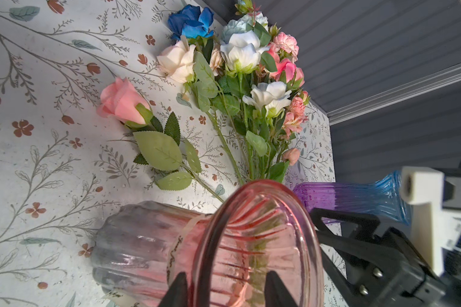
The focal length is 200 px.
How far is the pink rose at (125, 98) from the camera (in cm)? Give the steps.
Actual span ≈ 4.4 cm
Opposite edges: (120, 120), (130, 82)
Apparent span = √((130 − 120)² + (120 − 82)²) = 39 px
Distance from the camera = focal length × actual span ÷ apparent span = 200 × 4.4 ÷ 39 = 22.6 cm
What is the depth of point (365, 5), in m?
0.451
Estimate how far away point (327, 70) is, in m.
0.635
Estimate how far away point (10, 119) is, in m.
0.202
